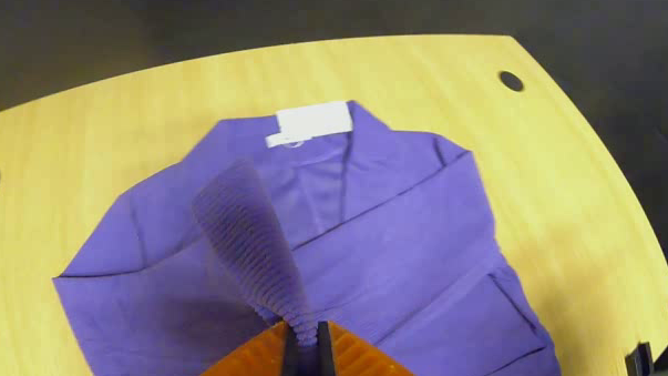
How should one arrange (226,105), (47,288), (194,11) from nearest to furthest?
(47,288) → (194,11) → (226,105)

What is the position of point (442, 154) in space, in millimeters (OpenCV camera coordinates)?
(150, -51, 470)

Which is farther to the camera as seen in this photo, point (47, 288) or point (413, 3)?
point (413, 3)

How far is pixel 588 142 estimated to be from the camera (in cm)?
56.5

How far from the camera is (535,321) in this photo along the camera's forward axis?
365 millimetres

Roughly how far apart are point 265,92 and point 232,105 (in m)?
0.05

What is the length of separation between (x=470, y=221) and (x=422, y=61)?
338mm

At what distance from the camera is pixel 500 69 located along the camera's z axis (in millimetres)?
616

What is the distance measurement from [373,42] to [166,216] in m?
0.47

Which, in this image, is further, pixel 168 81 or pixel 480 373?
pixel 168 81

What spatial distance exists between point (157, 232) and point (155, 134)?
0.16m

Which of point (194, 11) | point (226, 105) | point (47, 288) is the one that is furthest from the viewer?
point (226, 105)

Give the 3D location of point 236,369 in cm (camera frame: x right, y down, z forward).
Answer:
(-3.1, 6.8, 9.9)

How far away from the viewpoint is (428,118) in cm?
51.4

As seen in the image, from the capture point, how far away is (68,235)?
34.7 centimetres

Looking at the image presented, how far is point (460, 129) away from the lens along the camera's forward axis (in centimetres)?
51.4

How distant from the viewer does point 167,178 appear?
0.40 m

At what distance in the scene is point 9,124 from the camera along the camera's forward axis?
0.40 meters

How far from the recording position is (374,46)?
57.7 centimetres

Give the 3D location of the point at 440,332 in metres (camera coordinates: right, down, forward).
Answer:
(0.120, 0.178, 0.348)

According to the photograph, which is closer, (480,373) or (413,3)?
(480,373)

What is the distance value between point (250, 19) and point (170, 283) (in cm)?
40.2

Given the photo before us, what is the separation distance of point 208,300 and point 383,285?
0.601ft
